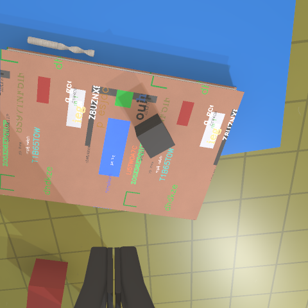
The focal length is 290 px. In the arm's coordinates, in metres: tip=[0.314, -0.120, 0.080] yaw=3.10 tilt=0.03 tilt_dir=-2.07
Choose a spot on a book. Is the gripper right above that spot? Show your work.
Book: at (96, 139)
Spot straight below the gripper: (109, 130)
Error right in the image ≈ -0.014 m
Error up in the image ≈ -0.011 m
Image right, in the arm's axes = (cos(yaw), sin(yaw)) = (cos(3.10), sin(3.10)) = (-0.999, 0.042)
Image up, in the arm's axes = (-sin(yaw), cos(yaw)) = (-0.042, -0.999)
Move = error right × image right + error up × image up = -0.014 × (-0.999, 0.042) + (-0.011) × (-0.042, -0.999) = (0.014, 0.010) m
Target = tip + move = (0.314, -0.120) + (0.014, 0.010) = (0.328, -0.110) m
Distance to move = √(0.014² + 0.010²) = 0.017 m
Lined up (within 0.02 m)? 0.017 < 0.02, so yes
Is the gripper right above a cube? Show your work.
Cube: at (154, 136)
Spot straight below the gripper: (109, 130)
Error right in the image ≈ 0.041 m
Error up in the image ≈ 0.004 m
Image right, in the arm's axes = (cos(yaw), sin(yaw)) = (cos(3.10), sin(3.10)) = (-0.999, 0.042)
Image up, in the arm's axes = (-sin(yaw), cos(yaw)) = (-0.042, -0.999)
Move = error right × image right + error up × image up = 0.041 × (-0.999, 0.042) + 0.004 × (-0.042, -0.999) = (-0.041, -0.002) m
Target = tip + move = (0.314, -0.120) + (-0.041, -0.002) = (0.273, -0.122) m
Distance to move = √((-0.041)² + (-0.002)²) = 0.041 m
Lined up (within 0.02 m)? 0.041 ≥ 0.02, so no
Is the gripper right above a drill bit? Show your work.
Drill bit: at (58, 45)
Spot straight below the gripper: (109, 130)
Error right in the image ≈ -0.046 m
Error up in the image ≈ 0.079 m
Image right, in the arm's axes = (cos(yaw), sin(yaw)) = (cos(3.10), sin(3.10)) = (-0.999, 0.042)
Image up, in the arm's axes = (-sin(yaw), cos(yaw)) = (-0.042, -0.999)
Move = error right × image right + error up × image up = -0.046 × (-0.999, 0.042) + 0.079 × (-0.042, -0.999) = (0.043, -0.081) m
Target = tip + move = (0.314, -0.120) + (0.043, -0.081) = (0.357, -0.201) m
Distance to move = √(0.043² + (-0.081)²) = 0.092 m
Lined up (within 0.02 m)? 0.092 ≥ 0.02, so no
